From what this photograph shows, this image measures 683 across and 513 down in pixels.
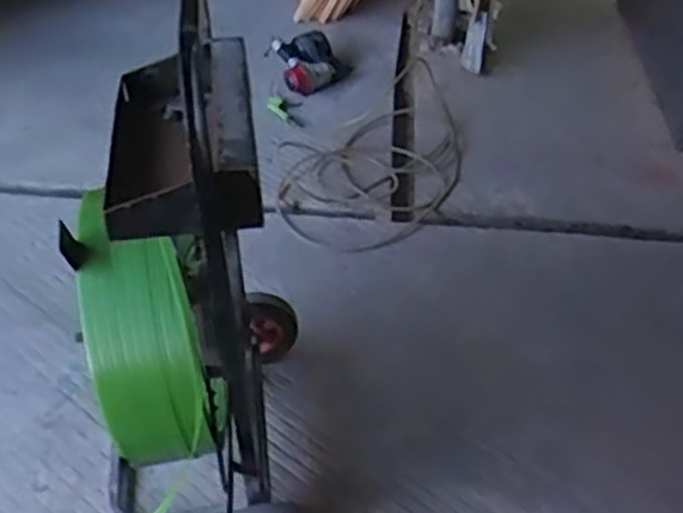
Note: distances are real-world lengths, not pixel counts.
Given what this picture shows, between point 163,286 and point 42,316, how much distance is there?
95.8 cm

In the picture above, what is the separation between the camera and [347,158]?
2.820m

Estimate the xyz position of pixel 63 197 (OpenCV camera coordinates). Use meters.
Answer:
(-0.845, -0.179, 2.513)

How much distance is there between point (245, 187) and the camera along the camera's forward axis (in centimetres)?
107.6

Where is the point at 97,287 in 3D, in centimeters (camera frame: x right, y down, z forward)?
(-36.7, 4.7, 123.9)

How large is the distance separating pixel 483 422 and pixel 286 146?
1.313 m

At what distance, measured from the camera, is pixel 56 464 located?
5.715 ft

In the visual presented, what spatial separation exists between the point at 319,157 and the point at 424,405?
1.182 m

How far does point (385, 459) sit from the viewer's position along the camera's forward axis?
1759 mm

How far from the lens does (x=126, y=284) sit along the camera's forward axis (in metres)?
1.238

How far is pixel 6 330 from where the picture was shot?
204.5cm

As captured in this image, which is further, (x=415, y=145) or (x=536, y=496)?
(x=415, y=145)

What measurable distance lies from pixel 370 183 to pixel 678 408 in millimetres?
1170

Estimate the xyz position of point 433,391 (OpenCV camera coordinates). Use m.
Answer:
(0.222, 0.326, 1.931)

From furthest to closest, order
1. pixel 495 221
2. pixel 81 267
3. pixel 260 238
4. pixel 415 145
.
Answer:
pixel 415 145 → pixel 495 221 → pixel 260 238 → pixel 81 267

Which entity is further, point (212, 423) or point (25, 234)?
point (25, 234)

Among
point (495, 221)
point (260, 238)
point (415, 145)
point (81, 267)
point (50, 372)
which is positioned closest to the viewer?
point (81, 267)

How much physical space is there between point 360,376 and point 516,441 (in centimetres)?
40.3

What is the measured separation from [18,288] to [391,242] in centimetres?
103.7

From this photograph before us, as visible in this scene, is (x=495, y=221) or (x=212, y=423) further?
(x=495, y=221)

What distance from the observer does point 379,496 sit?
1678 millimetres

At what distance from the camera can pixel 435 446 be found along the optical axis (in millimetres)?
1799

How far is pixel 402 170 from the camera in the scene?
2707mm
